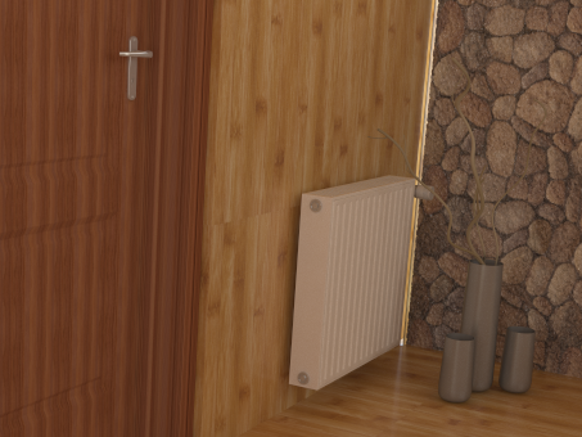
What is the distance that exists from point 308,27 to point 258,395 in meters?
1.10

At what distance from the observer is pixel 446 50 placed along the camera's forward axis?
13.9ft

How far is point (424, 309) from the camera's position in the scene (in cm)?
439

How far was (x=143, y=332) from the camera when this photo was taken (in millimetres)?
3049

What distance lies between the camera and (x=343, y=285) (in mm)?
3566

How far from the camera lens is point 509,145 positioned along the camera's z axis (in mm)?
4168

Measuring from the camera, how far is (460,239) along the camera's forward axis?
14.1 ft

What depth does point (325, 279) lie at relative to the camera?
344cm

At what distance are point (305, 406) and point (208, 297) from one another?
2.42 feet

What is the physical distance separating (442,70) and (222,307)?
60.9 inches

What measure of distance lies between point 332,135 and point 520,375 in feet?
3.52

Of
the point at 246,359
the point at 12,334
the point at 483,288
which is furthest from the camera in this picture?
the point at 483,288

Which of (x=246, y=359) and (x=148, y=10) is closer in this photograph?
(x=148, y=10)

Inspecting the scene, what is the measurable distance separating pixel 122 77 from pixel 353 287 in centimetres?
114

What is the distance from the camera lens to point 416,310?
4404mm

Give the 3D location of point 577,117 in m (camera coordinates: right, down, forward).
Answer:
(1.00, -0.35, 4.05)

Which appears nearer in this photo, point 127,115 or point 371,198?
point 127,115

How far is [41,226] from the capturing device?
8.70 feet

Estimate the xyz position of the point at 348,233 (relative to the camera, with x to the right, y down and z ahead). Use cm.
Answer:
(18, 5, 354)

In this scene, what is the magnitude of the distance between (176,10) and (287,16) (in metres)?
0.44

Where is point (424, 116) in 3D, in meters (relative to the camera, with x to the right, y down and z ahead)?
(0.50, -0.38, 4.30)

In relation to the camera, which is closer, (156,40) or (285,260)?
(156,40)

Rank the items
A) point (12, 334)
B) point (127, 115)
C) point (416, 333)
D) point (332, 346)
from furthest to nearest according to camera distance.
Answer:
point (416, 333) → point (332, 346) → point (127, 115) → point (12, 334)
